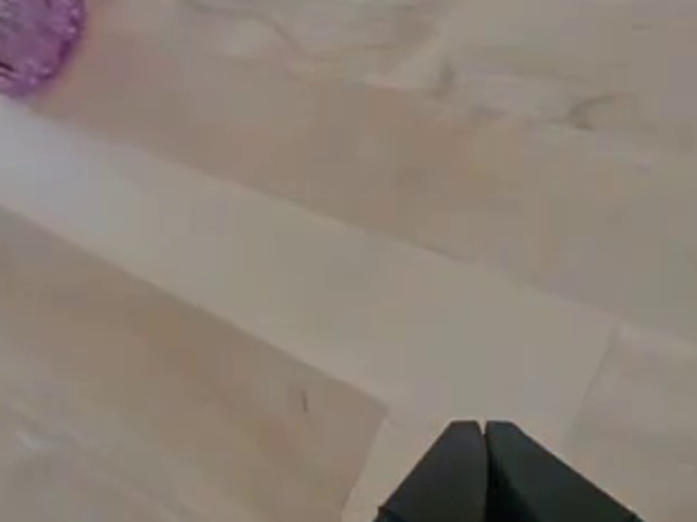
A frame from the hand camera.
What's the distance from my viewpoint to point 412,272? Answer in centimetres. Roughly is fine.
22 centimeters
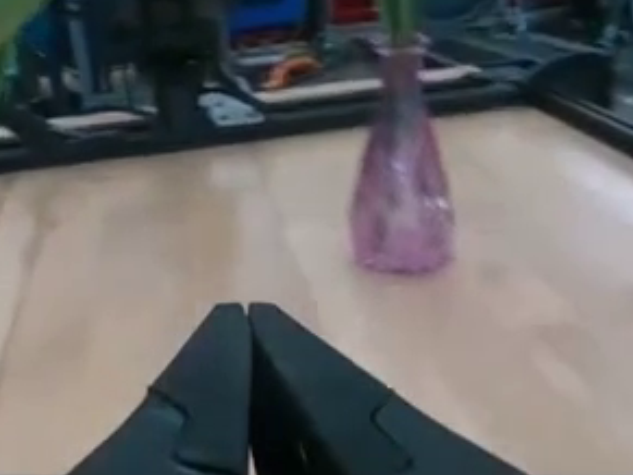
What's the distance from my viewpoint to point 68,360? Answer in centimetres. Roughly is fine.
39 centimeters
